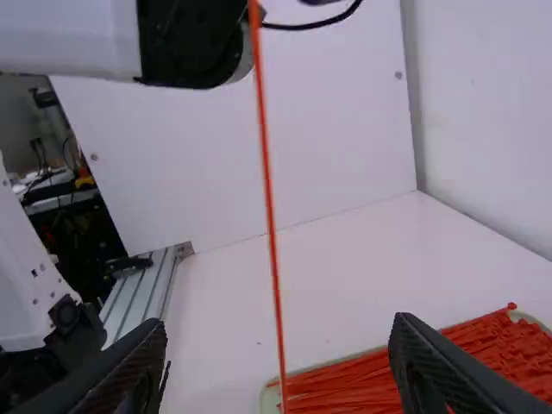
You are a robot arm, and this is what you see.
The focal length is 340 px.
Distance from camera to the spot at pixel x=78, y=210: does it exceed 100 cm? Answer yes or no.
yes
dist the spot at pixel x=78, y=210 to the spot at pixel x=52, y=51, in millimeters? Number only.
1624
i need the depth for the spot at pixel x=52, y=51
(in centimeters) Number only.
21.4
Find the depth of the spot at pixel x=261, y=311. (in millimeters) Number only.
595
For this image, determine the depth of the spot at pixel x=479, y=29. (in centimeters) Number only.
59.2
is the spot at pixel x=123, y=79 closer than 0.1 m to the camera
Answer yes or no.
no
